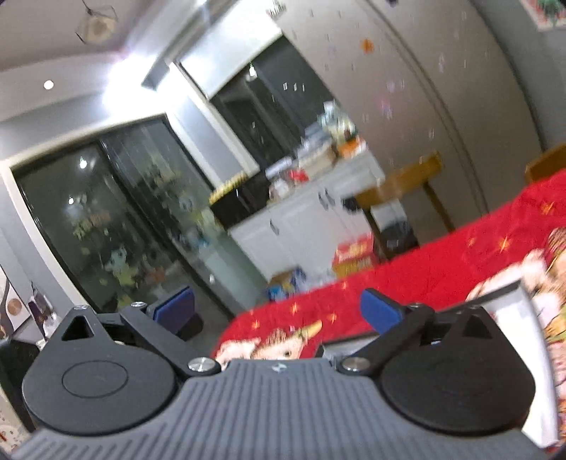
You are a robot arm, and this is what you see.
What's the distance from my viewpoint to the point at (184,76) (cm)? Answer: ~210.2 centimetres.
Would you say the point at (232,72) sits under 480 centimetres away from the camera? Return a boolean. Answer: True
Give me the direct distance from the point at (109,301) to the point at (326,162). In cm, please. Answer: ~171.9 centimetres.
